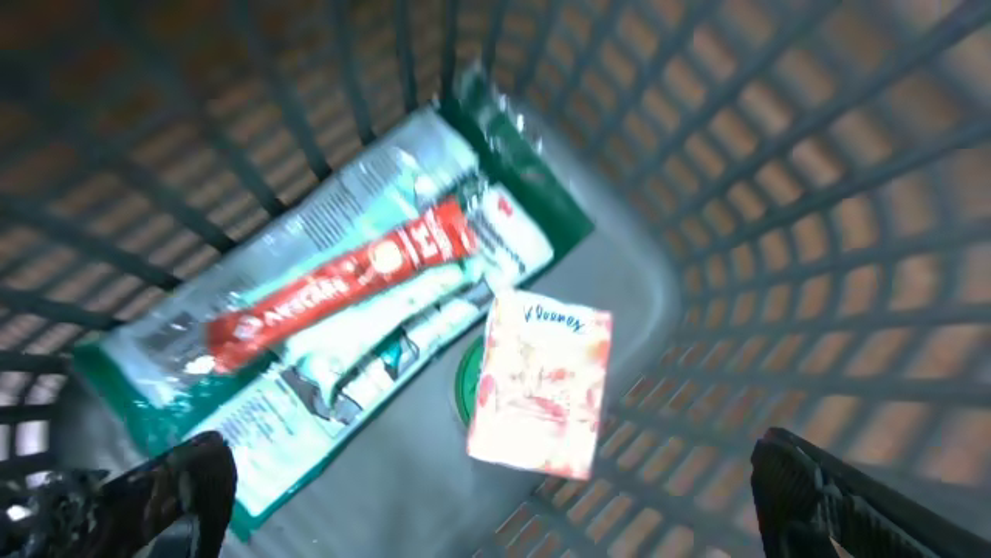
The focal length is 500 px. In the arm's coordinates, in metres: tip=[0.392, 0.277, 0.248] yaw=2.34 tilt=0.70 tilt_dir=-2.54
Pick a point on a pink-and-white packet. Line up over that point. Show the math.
Pink-and-white packet: pixel (548, 335)
Where the gripper would land: (444, 415)
Offset right in the picture ~ 0.040 m
Offset up in the picture ~ 0.038 m
Picture right, in the arm's axes = (cos(yaw), sin(yaw)) = (cos(2.34), sin(2.34)) = (-0.696, 0.718)
Picture up, in the arm's axes = (-sin(yaw), cos(yaw)) = (-0.718, -0.696)
Move = offset right * picture right + offset up * picture up = 0.040 * (-0.696, 0.718) + 0.038 * (-0.718, -0.696) = (-0.055, 0.002) m
Goal = tip + move = (0.392, 0.277) + (-0.055, 0.002) = (0.337, 0.279) m
Distance to move = sqrt((-0.055)**2 + 0.002**2) = 0.055 m
Already lined up (within 0.02 m)? 0.055 >= 0.02, so no
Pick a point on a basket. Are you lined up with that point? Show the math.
Basket: pixel (776, 121)
Where the gripper would land: (444, 415)
Offset right in the picture ~ 0.136 m
Offset up in the picture ~ 0.131 m
Picture right, in the arm's axes = (cos(yaw), sin(yaw)) = (cos(2.34), sin(2.34)) = (-0.696, 0.718)
Picture up, in the arm's axes = (-sin(yaw), cos(yaw)) = (-0.718, -0.696)
Move = offset right * picture right + offset up * picture up = 0.136 * (-0.696, 0.718) + 0.131 * (-0.718, -0.696) = (-0.189, 0.006) m
Goal = tip + move = (0.392, 0.277) + (-0.189, 0.006) = (0.203, 0.283) m
Distance to move = sqrt((-0.189)**2 + 0.006**2) = 0.189 m
Lined up (within 0.02 m)? 0.189 >= 0.02, so no
